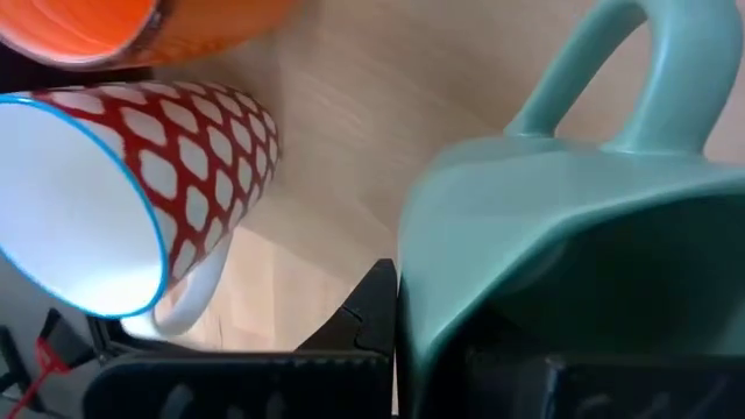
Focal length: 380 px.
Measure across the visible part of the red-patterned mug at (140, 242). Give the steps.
True span ≈ 10.5 cm
Opposite edges: (140, 83), (140, 336)
Span in the image = 336 - 83 = 253 px
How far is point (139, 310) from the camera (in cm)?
13.9
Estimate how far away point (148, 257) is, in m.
0.127
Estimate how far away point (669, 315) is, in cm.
9.6
